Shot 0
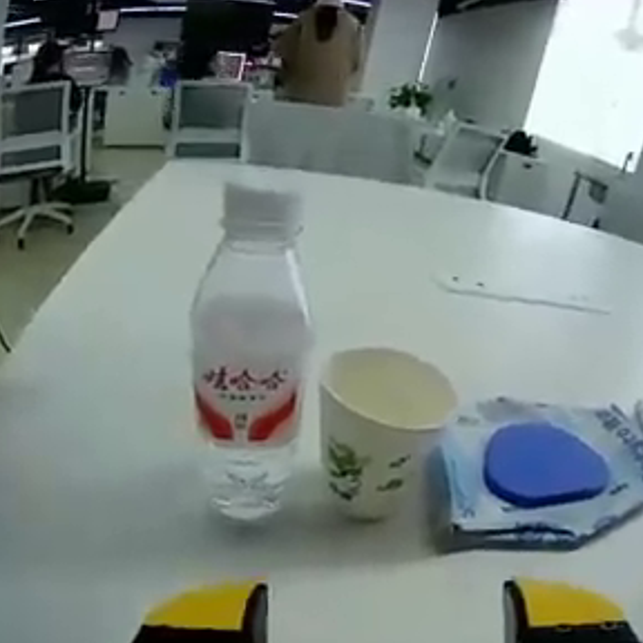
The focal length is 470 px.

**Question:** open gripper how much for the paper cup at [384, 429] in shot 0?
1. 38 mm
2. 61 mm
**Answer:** 2

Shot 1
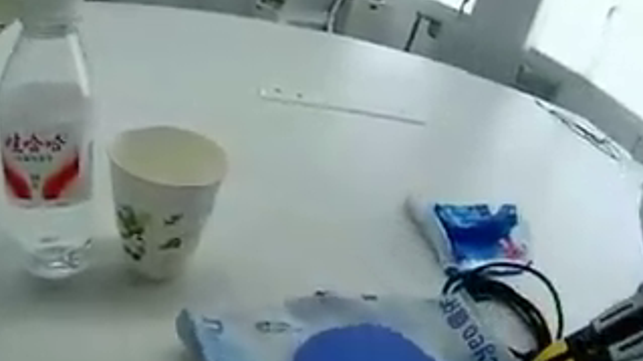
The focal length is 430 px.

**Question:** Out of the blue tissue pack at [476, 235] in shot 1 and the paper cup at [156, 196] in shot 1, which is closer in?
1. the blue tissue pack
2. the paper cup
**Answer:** 2

